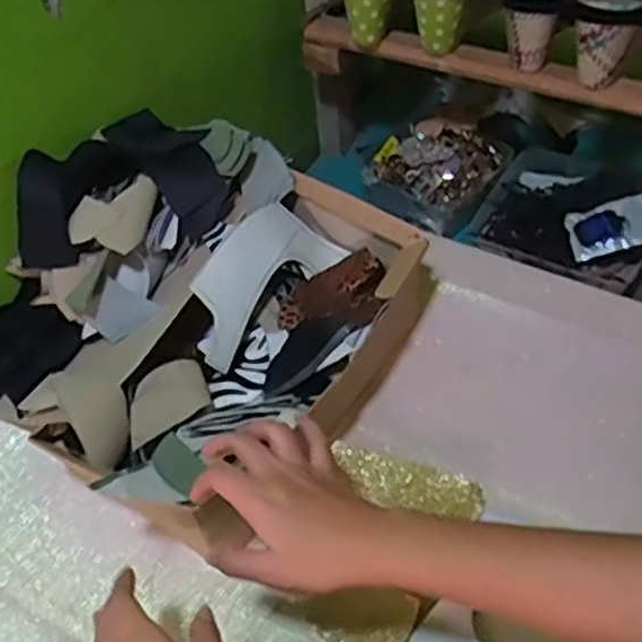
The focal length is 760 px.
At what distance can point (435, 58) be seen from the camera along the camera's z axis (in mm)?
853

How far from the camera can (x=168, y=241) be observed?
700 millimetres

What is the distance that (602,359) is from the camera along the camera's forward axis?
0.716m

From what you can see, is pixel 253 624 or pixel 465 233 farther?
pixel 465 233

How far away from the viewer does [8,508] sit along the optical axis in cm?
66.7

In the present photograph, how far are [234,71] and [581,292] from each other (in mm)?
517

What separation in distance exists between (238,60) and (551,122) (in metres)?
0.487

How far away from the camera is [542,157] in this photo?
1018 millimetres

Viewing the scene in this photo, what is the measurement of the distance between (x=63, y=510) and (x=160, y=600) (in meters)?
0.126

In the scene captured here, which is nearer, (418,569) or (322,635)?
(418,569)

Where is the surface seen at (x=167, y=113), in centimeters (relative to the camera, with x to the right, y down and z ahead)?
(-17.8, -24.0, 87.0)

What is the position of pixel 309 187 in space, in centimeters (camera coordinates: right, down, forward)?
(-1.2, -13.2, 74.8)

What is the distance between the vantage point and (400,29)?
87.8 centimetres

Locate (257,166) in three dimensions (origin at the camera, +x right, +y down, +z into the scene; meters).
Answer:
(-0.065, -0.157, 0.766)

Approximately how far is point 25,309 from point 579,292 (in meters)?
0.537

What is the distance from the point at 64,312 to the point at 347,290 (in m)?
0.272

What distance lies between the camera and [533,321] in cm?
74.3

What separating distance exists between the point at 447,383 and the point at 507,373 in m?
0.056

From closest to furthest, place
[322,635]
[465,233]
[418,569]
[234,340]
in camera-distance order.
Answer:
[418,569] < [322,635] < [234,340] < [465,233]

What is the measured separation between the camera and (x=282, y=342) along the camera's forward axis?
0.714 metres

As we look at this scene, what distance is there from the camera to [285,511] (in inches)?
17.98

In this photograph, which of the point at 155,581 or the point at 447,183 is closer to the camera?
the point at 155,581

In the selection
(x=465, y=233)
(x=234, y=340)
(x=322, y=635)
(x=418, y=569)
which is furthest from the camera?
(x=465, y=233)
